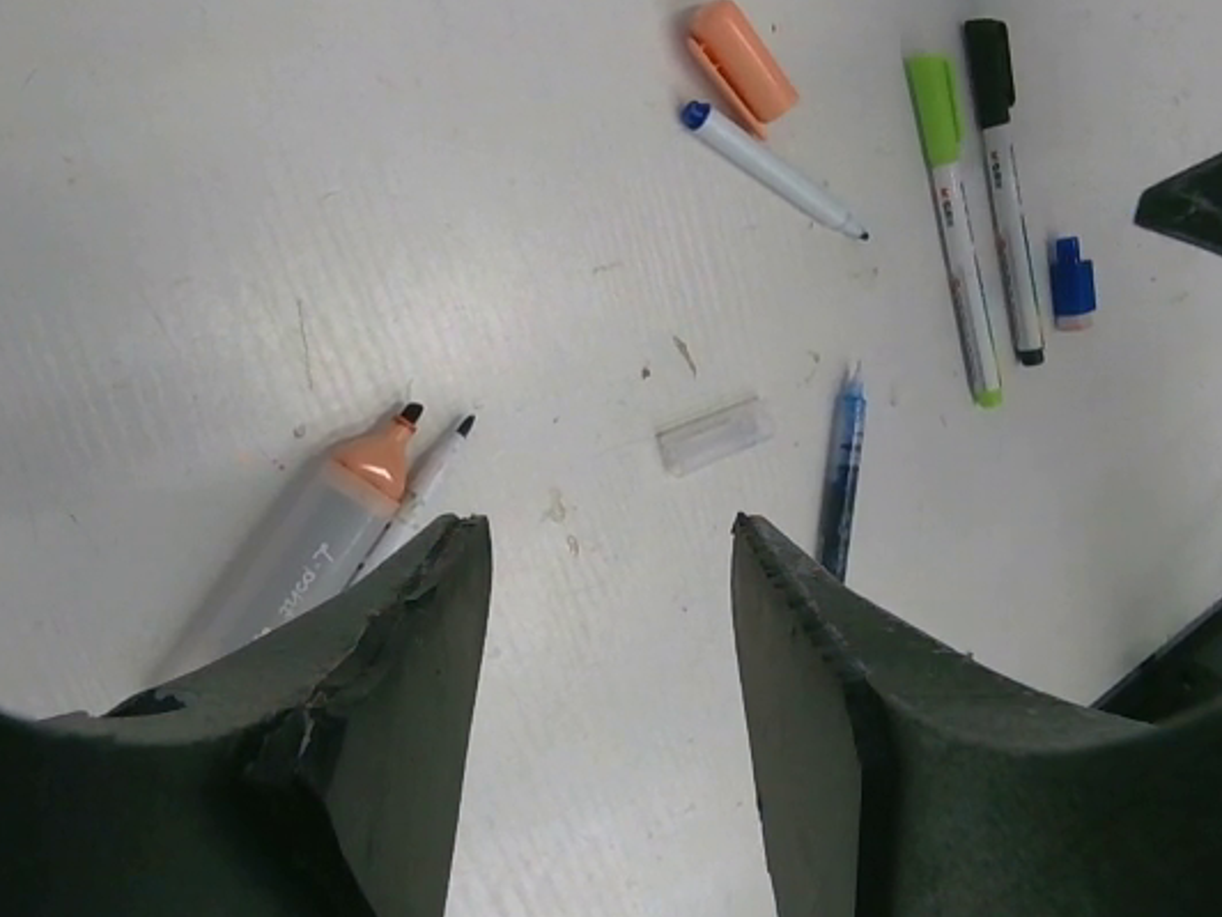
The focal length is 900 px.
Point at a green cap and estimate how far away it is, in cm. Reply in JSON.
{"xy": [931, 72], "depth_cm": 33.4}
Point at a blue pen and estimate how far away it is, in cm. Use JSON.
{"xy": [848, 421], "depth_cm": 33.2}
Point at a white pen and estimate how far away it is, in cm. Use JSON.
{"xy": [710, 127], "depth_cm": 29.0}
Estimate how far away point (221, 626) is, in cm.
23.6
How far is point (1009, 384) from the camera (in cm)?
38.1
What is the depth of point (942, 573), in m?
0.37
